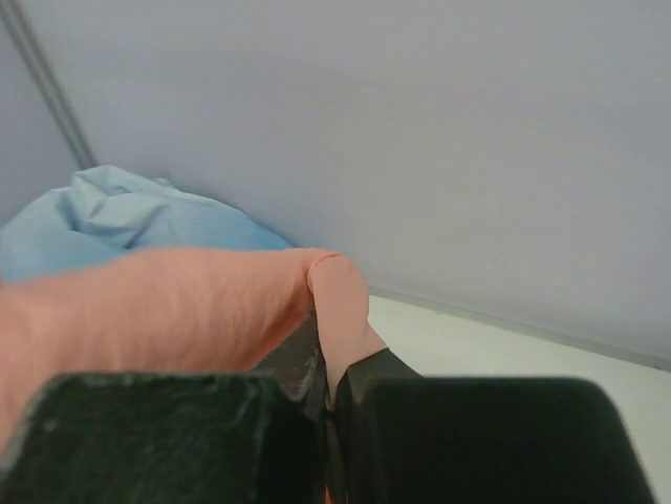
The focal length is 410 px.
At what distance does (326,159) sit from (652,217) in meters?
0.46

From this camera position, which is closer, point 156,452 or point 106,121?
point 156,452

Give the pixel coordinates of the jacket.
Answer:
(210, 305)

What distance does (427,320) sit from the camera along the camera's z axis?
2.452 ft

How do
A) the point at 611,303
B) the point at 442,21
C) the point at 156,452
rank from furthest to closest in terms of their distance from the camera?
the point at 611,303
the point at 442,21
the point at 156,452

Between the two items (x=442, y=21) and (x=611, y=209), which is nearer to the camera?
(x=442, y=21)

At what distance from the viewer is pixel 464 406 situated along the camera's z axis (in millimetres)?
33

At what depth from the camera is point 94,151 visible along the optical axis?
2.718ft

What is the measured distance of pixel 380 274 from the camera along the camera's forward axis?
0.78 m

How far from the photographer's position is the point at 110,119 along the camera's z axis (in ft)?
2.46

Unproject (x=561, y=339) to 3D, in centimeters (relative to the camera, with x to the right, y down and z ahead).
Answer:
(38.9, 14.7, 70.2)

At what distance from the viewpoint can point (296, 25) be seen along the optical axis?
0.52 metres

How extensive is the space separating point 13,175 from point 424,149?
0.72 m

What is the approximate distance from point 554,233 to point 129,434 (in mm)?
657

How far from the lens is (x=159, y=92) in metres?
0.67

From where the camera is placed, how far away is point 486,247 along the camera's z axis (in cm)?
65.2

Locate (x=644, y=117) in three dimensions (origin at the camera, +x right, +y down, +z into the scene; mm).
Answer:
(348, -156, 457)

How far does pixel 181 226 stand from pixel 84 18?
34.8 cm
